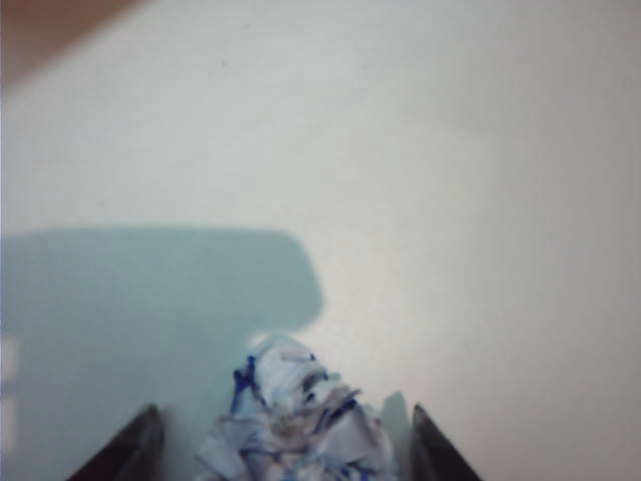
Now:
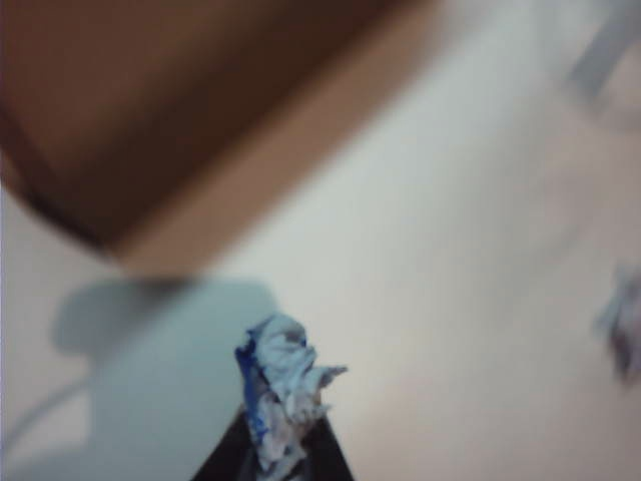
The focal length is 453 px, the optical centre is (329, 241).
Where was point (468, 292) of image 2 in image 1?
[497, 95]
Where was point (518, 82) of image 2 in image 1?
out of view
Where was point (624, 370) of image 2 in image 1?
out of view
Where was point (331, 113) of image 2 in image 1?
out of view
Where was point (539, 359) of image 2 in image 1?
[594, 188]
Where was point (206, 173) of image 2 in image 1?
out of view
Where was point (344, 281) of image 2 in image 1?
[319, 74]
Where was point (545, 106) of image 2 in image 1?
out of view
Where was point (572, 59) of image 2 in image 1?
out of view
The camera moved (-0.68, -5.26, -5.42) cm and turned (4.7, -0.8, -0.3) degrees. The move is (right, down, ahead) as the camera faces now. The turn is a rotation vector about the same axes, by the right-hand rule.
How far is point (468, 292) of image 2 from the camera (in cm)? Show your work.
Same point in image 1: (497, 95)
Lens distortion: small
Without the rotation = (497, 95) rotated by (-4.7, 0.8, 0.3) degrees = (501, 135)
Disparity in y = 135 - 292 = -157 px
Pixels from centre = 135 - 241 = -106 px
Depth = (focal length * move down - pixels from centre * move ahead) / disparity = (453 * (-5.26) - (-106) * (-5.42)) / (-157) = (-2382.78 - 574.52) / (-157) = -2957.3 / (-157) = 18.8 cm
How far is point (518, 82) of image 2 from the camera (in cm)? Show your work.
Same point in image 1: out of view, so can't triangulate
Depth: about 20.9 cm
